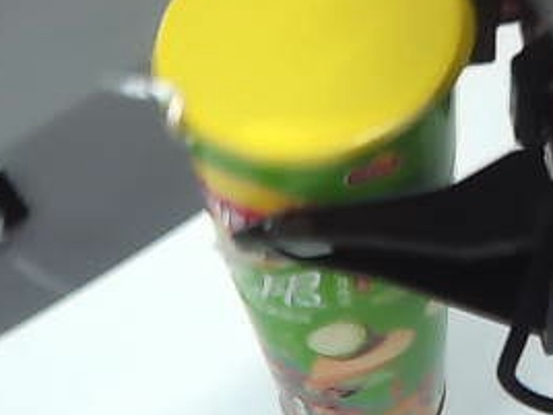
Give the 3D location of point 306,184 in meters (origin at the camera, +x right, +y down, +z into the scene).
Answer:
(0.007, -0.005, 0.216)

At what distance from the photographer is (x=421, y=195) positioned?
0.22m

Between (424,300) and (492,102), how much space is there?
0.29 m

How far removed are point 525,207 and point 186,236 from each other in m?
0.35

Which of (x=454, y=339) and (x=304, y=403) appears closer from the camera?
(x=304, y=403)

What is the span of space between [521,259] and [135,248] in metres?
0.95

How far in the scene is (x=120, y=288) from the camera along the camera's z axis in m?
0.53

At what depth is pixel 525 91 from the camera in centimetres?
24.0

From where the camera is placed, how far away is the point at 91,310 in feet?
1.71

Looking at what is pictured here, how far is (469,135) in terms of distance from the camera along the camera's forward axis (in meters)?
0.55

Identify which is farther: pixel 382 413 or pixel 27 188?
pixel 27 188

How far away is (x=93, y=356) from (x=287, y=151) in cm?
32.9

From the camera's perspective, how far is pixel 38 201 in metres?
1.00

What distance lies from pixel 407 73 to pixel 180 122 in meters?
0.05

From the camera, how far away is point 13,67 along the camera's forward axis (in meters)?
0.86

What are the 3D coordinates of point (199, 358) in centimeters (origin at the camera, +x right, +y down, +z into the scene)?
(-4.1, 8.0, 49.6)

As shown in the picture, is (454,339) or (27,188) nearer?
(454,339)

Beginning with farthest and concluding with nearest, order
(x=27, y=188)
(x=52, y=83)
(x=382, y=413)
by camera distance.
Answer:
(x=27, y=188) > (x=52, y=83) > (x=382, y=413)

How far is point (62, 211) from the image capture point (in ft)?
3.39

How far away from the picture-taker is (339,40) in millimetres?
217

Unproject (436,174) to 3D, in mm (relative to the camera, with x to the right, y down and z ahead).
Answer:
(40, -8, 235)

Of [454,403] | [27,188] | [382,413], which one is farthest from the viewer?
[27,188]
